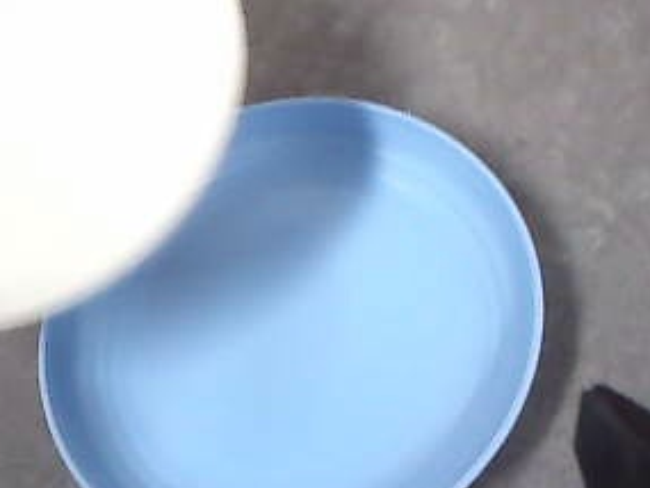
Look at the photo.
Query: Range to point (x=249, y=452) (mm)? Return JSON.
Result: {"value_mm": 397}
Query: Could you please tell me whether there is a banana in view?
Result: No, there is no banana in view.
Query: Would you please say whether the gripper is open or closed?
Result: I can't tell whether the gripper is open or closed, because too little of it is clearly visible.
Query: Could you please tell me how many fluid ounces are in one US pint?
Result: There are 16 US fluid ounces in one US pint.
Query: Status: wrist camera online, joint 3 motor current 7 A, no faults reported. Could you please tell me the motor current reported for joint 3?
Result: The reported motor current for joint 3 is 7 A.
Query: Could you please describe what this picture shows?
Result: A round, light blue dish sits on a mottled grey surface, with a blurry white rounded object covering its upper left and a dark object at the lower right edge.
